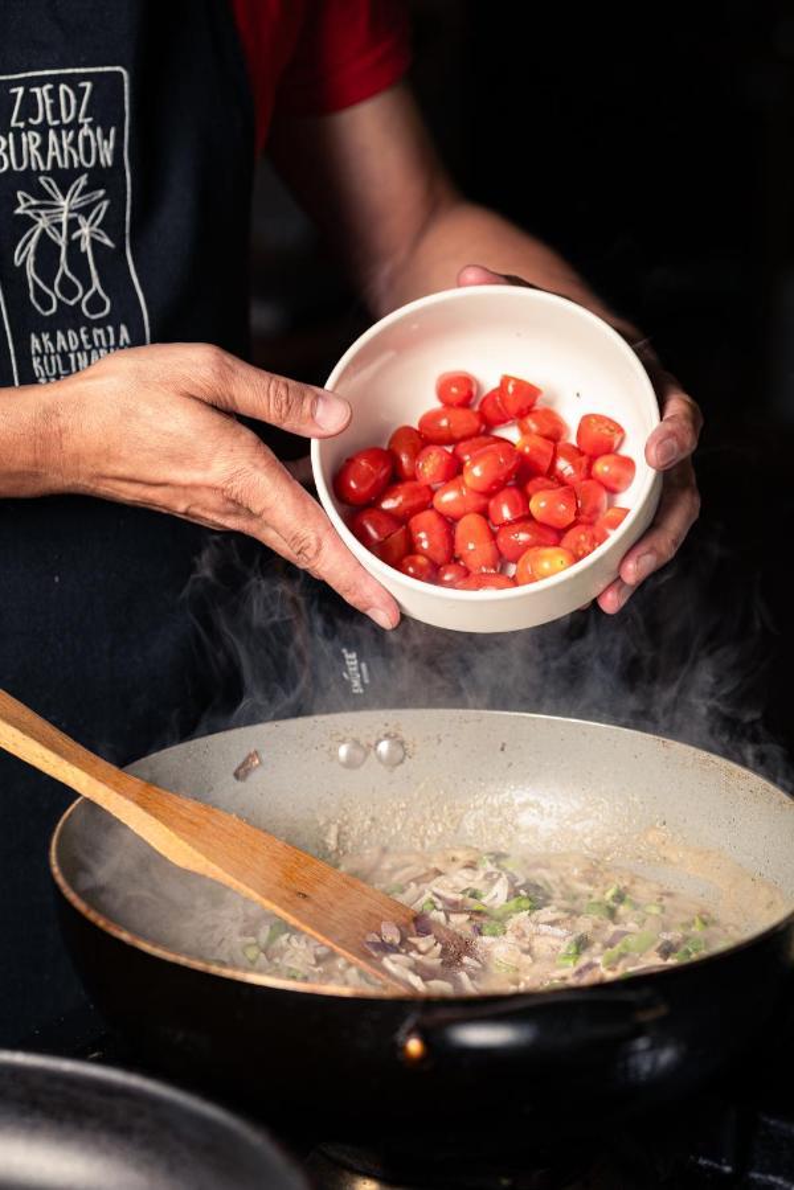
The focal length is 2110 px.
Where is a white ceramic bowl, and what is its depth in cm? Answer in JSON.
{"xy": [491, 352], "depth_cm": 91.7}
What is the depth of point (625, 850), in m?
0.909
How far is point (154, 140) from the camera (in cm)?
99.0
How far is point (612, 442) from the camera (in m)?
0.884
